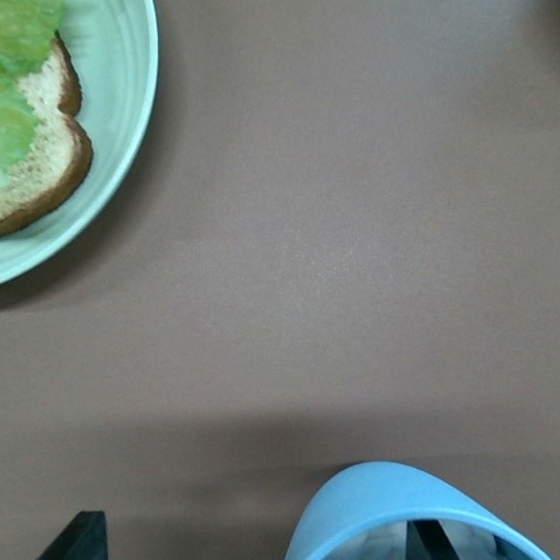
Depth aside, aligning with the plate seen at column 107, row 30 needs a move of 0.070 m to the left and 0.185 m up.
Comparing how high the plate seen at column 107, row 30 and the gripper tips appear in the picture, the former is higher.
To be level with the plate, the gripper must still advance 0.078 m.
